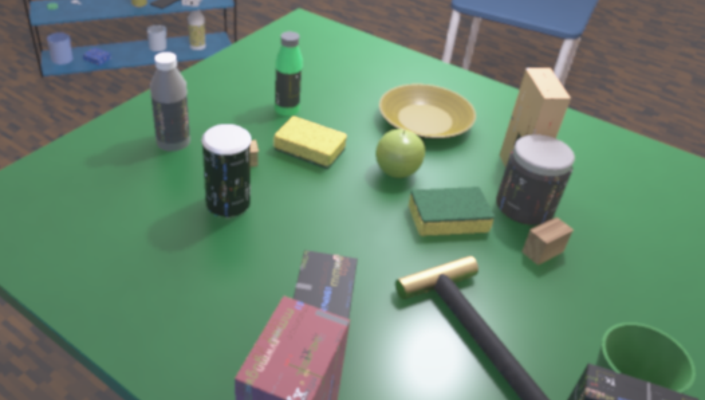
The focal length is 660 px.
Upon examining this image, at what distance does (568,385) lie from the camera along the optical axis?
0.792 metres

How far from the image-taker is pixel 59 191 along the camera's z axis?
948 mm

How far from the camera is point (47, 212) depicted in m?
0.911

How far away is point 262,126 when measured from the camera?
1.123 metres

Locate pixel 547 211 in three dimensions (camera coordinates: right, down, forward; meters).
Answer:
(0.273, 0.016, 0.980)

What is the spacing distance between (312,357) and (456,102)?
2.390ft

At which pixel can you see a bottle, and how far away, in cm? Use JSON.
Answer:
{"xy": [169, 105], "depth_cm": 99.2}

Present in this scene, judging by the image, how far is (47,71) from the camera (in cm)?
261.5

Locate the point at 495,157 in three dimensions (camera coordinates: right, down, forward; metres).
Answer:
(0.229, -0.069, 1.119)

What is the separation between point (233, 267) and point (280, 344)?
0.987ft

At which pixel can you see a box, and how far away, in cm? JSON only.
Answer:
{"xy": [288, 395], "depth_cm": 55.0}

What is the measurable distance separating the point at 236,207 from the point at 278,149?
0.567 ft

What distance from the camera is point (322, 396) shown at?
1.955 feet

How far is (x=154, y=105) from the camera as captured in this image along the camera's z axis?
99.9 centimetres

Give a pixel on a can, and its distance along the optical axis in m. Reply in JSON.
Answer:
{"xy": [227, 171], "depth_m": 0.883}

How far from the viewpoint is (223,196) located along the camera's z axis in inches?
35.89
